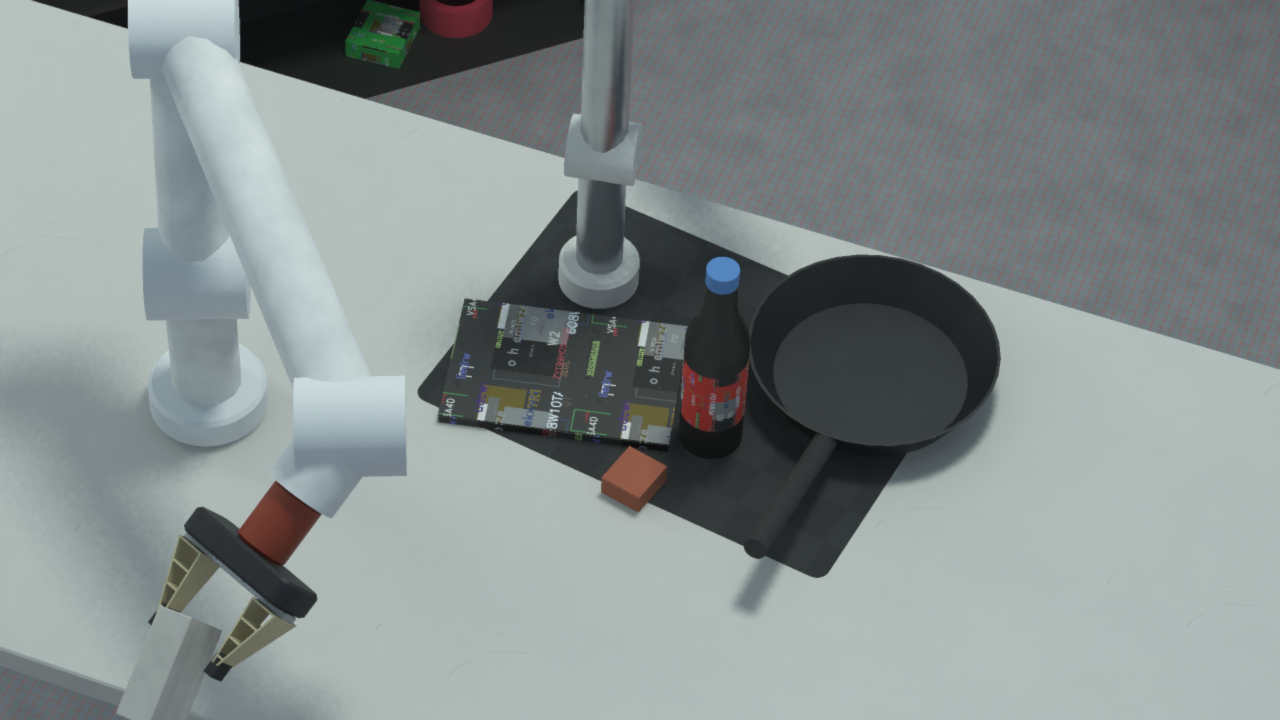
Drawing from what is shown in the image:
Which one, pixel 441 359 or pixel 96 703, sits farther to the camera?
pixel 96 703

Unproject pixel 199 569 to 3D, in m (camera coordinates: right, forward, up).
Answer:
(-0.366, 2.881, -0.174)

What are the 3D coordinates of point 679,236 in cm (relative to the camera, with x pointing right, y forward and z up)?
(3.9, 342.9, 12.2)

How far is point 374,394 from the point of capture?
2840 millimetres

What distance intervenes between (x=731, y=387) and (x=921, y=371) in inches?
9.35

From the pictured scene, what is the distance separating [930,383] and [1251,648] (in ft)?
1.34

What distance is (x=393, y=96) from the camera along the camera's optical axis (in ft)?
15.49

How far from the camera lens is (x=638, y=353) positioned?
331.4 centimetres

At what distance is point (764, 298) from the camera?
3318mm

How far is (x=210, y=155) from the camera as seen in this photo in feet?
9.68

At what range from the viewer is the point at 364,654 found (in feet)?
10.12

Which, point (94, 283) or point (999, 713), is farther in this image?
point (94, 283)

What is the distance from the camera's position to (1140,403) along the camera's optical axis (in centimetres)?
330.8

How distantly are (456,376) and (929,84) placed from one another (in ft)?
5.38

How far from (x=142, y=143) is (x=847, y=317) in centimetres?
73.4

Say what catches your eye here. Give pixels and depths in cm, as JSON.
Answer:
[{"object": "pan", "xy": [867, 364], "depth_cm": 332.3}, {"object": "bottle", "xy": [715, 367], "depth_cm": 314.5}]

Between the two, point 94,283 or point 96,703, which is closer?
point 94,283

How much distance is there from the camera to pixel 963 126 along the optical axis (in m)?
4.72
